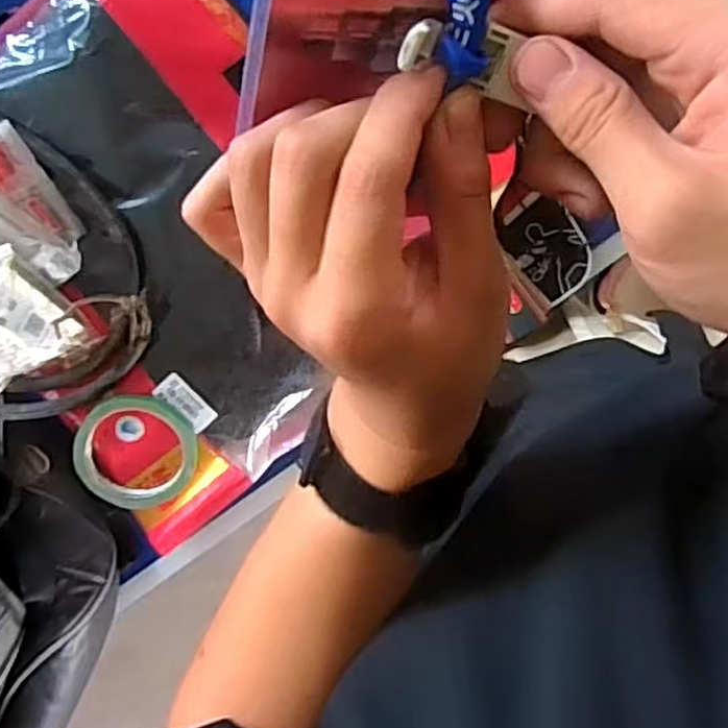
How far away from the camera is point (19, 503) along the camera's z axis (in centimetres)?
61.5

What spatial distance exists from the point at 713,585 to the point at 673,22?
0.643 feet

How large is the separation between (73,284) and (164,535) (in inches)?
9.00

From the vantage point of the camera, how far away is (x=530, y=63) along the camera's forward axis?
0.192m

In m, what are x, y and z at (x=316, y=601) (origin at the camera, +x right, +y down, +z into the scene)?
(-0.020, 0.098, 0.326)

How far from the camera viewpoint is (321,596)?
12.83 inches

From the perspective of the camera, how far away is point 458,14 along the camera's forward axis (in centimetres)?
18.6

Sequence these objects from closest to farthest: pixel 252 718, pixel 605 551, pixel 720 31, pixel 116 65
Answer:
pixel 720 31 < pixel 605 551 < pixel 252 718 < pixel 116 65

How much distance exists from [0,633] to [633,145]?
0.626 metres

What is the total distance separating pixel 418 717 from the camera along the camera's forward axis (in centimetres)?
27.9

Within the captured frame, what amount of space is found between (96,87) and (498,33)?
426 millimetres

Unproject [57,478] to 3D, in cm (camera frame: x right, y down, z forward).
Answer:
(-25.4, 9.0, 62.9)

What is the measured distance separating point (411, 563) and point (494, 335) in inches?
4.47

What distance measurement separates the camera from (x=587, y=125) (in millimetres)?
188

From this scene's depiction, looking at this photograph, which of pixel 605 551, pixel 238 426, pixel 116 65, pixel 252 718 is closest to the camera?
pixel 605 551

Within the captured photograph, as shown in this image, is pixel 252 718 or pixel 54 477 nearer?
pixel 252 718

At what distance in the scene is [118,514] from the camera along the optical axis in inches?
26.13

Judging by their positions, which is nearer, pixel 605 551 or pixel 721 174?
pixel 721 174

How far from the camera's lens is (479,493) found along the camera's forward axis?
37.9 cm

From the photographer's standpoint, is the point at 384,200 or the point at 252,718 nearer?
the point at 384,200

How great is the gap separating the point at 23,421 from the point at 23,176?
0.201 metres

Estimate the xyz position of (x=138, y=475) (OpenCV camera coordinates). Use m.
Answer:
(-0.187, 0.088, 0.626)

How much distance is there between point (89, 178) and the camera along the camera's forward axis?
21.75 inches
